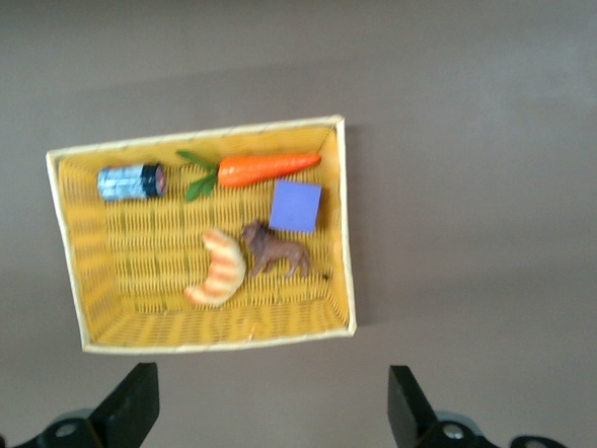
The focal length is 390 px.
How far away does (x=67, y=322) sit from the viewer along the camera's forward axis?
0.609 m

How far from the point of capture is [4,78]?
0.569 m

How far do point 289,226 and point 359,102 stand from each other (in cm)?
20.2

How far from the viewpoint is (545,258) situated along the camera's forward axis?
0.562 metres

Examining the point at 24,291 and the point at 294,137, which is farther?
the point at 24,291

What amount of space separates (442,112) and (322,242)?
0.249 metres

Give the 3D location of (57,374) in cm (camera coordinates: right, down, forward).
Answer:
(-38.5, 24.0, 62.0)

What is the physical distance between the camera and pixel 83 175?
1.810ft

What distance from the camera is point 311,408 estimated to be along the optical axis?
606mm

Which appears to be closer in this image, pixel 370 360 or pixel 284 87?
pixel 284 87

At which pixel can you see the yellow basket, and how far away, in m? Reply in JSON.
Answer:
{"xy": [342, 220], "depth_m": 0.498}

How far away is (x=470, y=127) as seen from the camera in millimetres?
548

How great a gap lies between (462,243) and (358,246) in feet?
0.498

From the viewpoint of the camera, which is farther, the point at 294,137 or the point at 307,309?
the point at 307,309

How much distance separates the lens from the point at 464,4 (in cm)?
53.0

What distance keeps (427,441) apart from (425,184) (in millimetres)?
495

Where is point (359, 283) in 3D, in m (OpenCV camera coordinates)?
(0.090, 0.088, 0.578)

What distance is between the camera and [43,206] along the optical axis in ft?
1.935
